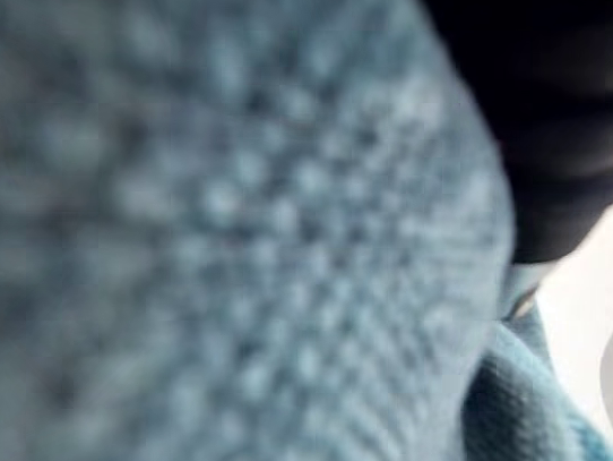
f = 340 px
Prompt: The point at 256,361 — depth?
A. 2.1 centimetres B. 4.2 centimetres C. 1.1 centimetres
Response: B

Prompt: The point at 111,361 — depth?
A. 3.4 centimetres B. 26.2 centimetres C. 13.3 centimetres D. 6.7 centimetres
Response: A

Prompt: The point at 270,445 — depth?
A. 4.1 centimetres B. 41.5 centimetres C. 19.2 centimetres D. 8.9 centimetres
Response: A

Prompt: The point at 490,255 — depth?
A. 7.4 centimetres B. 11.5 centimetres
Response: A

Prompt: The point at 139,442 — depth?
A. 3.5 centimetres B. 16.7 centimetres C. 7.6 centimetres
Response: A

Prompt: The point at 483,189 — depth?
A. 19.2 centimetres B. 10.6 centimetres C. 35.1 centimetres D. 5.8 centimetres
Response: D

